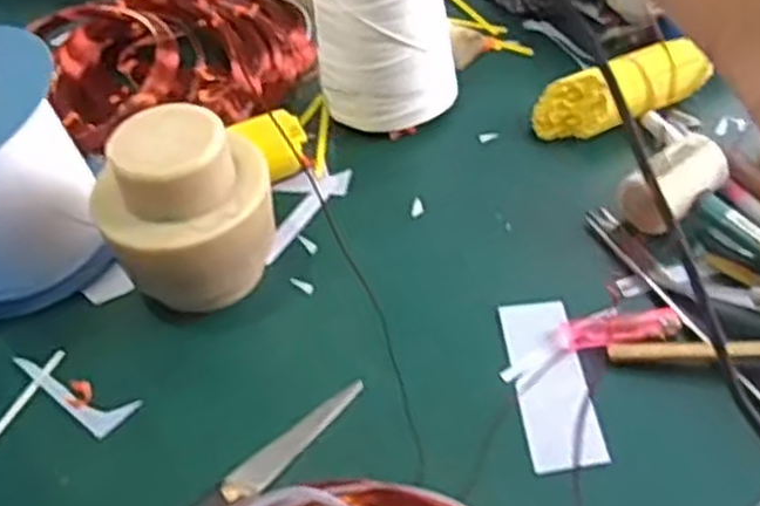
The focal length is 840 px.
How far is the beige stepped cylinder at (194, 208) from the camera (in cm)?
55.5
